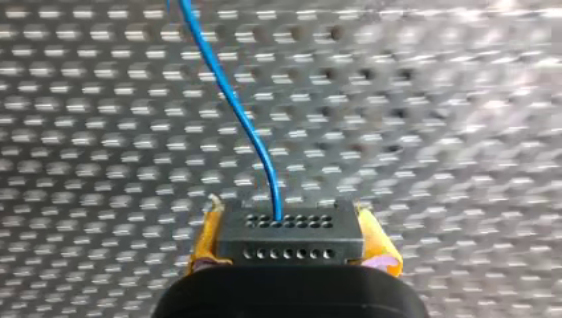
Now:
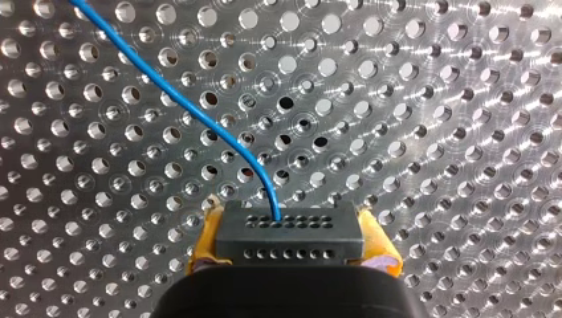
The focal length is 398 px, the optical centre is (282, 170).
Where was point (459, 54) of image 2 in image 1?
out of view
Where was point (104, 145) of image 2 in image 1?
[285, 91]
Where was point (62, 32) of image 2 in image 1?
out of view
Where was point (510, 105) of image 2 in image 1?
out of view
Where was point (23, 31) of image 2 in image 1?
out of view
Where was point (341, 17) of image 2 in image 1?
out of view
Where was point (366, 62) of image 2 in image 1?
out of view
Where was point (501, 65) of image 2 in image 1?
out of view
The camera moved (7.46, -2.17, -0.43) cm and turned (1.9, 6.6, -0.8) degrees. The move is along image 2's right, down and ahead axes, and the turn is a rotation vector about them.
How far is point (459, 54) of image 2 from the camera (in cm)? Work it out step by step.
Match in image 1: out of view, so can't triangulate
Depth by eye ≈ 19.6 cm
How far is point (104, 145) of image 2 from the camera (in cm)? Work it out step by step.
Match in image 1: (285, 91)
Lens distortion: small
Without the rotation = (285, 91) rotated by (-1.9, -6.6, 0.8) degrees = (240, 104)
Shift in x = 240 - 104 = 136 px
Pixels from centre = 240 - 282 = -42 px
Depth = (focal length · move right - pixels from centre · move ahead) / shift = (398 · 7.46 - (-42) · (-0.43)) / 136 = (2969.08 - 18.06) / 136 = 2951.02 / 136 = 21.7 cm
